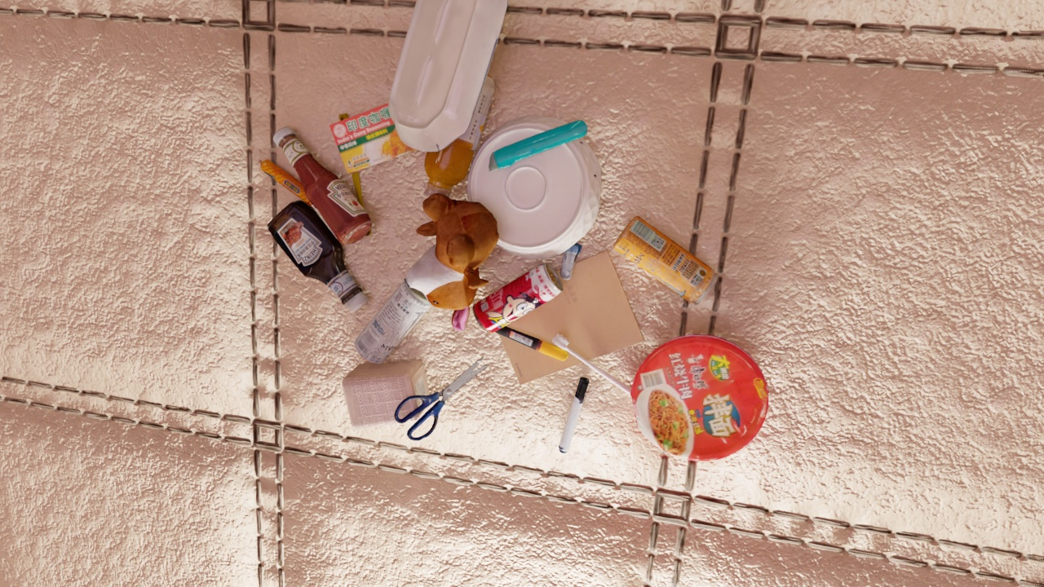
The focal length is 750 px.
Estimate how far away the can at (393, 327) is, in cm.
118.2
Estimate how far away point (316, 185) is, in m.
1.12
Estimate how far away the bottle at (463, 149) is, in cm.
106.9
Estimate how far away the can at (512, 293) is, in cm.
112.0
